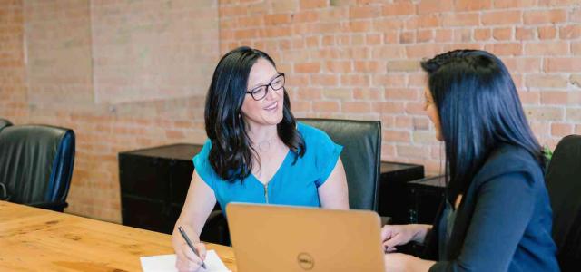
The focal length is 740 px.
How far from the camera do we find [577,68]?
3.04 metres

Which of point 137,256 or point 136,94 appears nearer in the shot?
point 137,256

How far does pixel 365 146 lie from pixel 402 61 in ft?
3.94

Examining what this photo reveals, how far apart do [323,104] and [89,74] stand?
2137 millimetres

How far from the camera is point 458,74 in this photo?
1.51m

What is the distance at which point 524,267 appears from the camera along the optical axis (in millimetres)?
1548

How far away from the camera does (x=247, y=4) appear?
4.27m

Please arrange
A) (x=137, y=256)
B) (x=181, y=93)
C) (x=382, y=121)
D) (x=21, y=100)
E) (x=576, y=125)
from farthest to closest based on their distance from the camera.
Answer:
(x=21, y=100), (x=181, y=93), (x=382, y=121), (x=576, y=125), (x=137, y=256)

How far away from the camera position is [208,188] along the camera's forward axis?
2379 mm

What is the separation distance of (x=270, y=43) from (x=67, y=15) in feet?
6.46

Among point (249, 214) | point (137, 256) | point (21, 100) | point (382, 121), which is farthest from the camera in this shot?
point (21, 100)

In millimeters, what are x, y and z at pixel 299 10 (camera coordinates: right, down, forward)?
(47, -684, 4012)

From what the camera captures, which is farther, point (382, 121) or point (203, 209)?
point (382, 121)

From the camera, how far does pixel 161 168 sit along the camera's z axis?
4141mm

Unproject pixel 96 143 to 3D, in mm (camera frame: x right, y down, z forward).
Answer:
(-1415, 56, 5387)

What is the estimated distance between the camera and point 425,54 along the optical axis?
11.5 feet

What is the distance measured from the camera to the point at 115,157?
5.27 metres

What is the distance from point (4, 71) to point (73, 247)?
4.28m

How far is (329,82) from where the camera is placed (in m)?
3.94

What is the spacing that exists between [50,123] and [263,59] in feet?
12.7

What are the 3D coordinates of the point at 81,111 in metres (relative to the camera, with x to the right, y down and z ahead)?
(-1.55, -0.18, 5.47)

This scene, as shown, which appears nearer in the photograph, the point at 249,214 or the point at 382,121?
the point at 249,214
